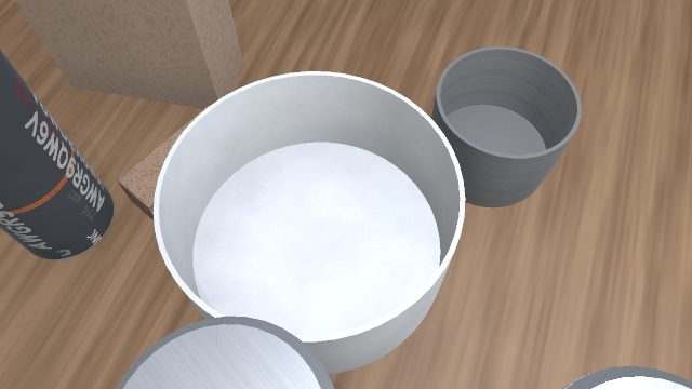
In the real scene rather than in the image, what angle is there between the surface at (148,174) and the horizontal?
about 0 degrees
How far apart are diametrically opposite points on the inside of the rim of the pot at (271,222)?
about 13.9 cm
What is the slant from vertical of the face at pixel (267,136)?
about 1 degree
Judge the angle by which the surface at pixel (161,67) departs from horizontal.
about 90 degrees
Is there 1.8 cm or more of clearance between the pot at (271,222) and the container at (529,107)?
no
